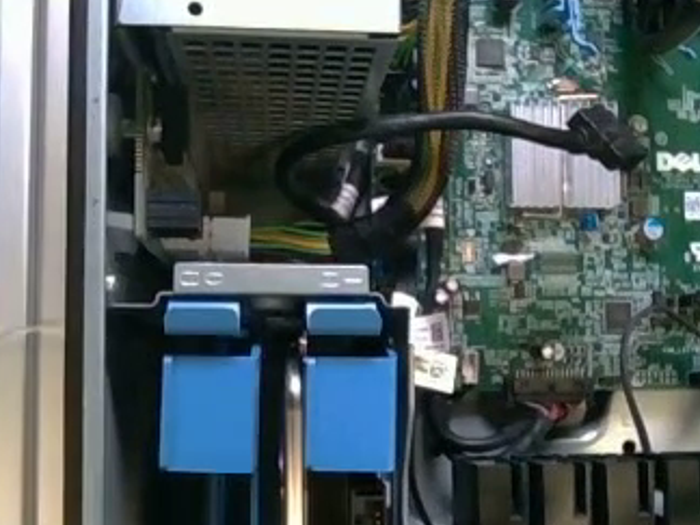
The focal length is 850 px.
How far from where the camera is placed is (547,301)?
13.38 inches

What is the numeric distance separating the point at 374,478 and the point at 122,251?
0.08 m

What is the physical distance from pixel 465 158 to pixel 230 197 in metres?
0.10

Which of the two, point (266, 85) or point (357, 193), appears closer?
point (266, 85)

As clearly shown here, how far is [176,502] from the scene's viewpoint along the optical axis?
22.5 cm

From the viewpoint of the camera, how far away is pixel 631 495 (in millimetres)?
258

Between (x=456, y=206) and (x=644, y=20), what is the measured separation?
9.9 centimetres

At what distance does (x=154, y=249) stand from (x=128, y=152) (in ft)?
0.08

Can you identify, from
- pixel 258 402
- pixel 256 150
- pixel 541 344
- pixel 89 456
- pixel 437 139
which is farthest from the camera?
pixel 541 344

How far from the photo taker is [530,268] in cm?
34.1

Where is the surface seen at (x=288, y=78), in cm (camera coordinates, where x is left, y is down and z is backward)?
(1.6, -4.7, -22.4)

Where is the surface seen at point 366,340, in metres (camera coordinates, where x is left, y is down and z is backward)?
(-0.004, 0.018, -0.196)

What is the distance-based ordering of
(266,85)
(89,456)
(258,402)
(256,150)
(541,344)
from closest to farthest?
(89,456) < (258,402) < (266,85) < (256,150) < (541,344)

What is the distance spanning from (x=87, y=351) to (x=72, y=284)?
0.047 ft

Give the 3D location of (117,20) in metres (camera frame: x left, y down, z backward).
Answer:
(0.050, -0.052, -0.189)

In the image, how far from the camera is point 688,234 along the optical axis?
0.35 metres

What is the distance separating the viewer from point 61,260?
349mm

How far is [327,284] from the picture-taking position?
19.5 cm

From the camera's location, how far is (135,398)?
200mm

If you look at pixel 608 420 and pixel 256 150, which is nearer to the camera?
pixel 256 150

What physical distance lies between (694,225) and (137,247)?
0.788 ft

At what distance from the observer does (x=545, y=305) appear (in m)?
0.34

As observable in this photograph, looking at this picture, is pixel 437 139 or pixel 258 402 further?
pixel 437 139
